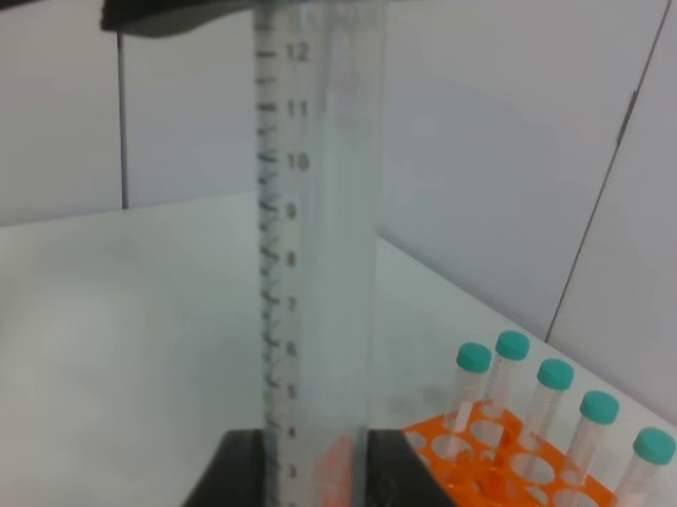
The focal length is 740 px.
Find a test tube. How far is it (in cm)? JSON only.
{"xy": [556, 374], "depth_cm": 48.3}
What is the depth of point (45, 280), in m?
0.73
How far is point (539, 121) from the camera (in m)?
0.71
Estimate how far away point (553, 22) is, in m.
0.68
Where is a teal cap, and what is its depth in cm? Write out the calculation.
Position in the image: (475, 356)
Edges: (459, 353), (489, 363)
Size in pixels = sqrt((489 - 459)**2 + (363 - 353)**2) = 32 px
Real size ~ 2.0 cm
Distance = focal length * real size / size in pixels = 740 * 2.0 / 32 = 46.2 cm
